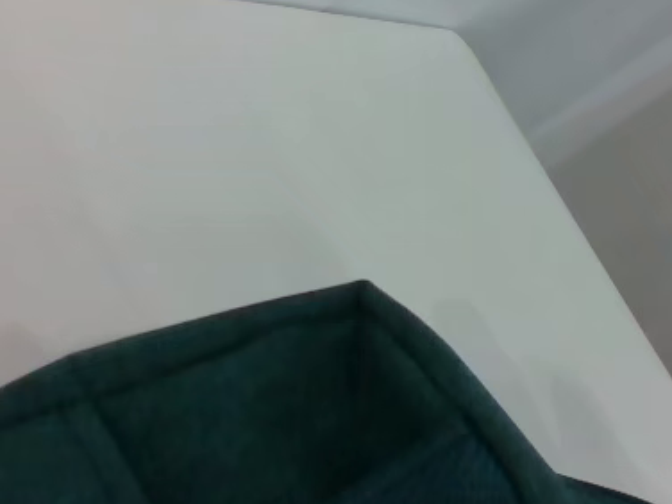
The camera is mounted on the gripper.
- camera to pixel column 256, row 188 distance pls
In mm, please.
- Approximately 564 mm.
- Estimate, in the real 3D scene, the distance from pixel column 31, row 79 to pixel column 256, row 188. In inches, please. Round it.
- Around 5 in.
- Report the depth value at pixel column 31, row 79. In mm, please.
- I'd estimate 477 mm.
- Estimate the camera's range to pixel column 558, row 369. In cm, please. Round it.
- Roughly 73 cm from the viewpoint.
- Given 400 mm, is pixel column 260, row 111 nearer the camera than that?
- No
